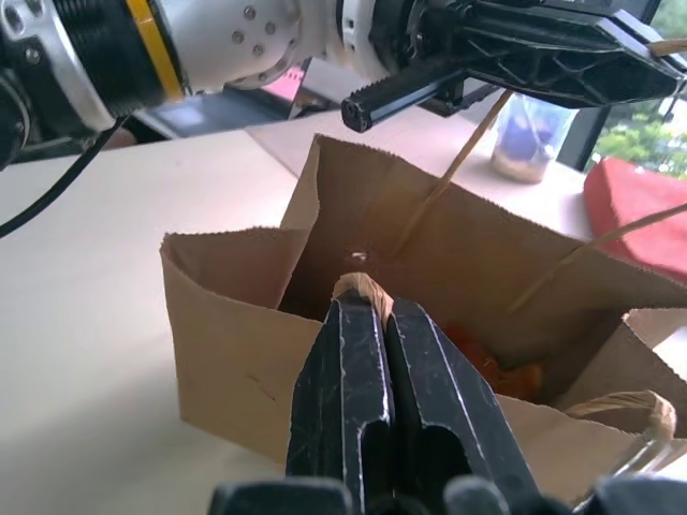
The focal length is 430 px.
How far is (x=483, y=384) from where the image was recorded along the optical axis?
0.065m

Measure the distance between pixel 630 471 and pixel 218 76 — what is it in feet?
0.684

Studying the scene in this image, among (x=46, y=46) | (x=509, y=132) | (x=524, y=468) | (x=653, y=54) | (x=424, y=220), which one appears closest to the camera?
(x=524, y=468)

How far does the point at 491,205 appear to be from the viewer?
0.214m

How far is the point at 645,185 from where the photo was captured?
1.634 feet

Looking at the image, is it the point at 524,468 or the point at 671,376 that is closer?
the point at 524,468

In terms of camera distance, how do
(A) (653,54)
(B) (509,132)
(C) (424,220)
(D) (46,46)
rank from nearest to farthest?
(A) (653,54) < (D) (46,46) < (C) (424,220) < (B) (509,132)

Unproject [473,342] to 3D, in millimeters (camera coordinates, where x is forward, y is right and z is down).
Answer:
(263, 83, 52)

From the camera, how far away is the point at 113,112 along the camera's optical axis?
18.2 centimetres

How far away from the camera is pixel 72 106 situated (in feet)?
0.567

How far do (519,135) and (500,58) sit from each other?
0.465 m

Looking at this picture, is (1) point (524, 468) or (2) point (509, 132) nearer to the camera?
(1) point (524, 468)

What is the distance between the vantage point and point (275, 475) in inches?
8.83

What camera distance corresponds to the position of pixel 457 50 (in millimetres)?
145

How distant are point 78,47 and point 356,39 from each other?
108 millimetres

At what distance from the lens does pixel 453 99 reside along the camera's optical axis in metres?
0.156

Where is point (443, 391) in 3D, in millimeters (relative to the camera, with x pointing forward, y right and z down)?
(62, 15, 19)

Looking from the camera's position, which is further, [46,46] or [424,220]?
[424,220]

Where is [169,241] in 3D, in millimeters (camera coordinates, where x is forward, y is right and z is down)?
(120, -48, -5)

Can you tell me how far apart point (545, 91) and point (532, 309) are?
146 mm

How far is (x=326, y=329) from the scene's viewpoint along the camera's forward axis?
75 mm

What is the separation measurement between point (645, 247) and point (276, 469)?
14.39 inches
